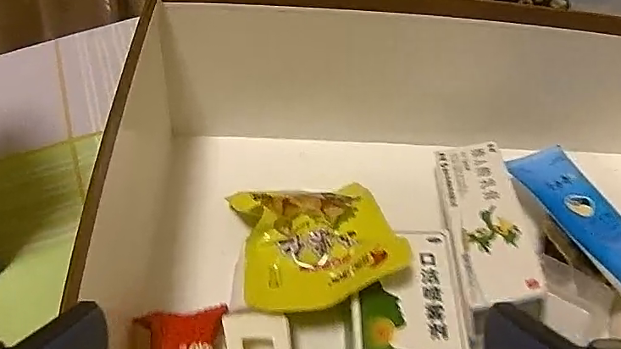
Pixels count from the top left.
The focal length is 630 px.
If the image were flipped left-to-right, on which side of the yellow packet seen at (314, 247) would the blue tube be, left or right?
Options: left | right
left
If the image were flipped left-to-right, on which side of the blue tube would the yellow packet seen at (314, 247) be, left or right?
Options: left | right
right
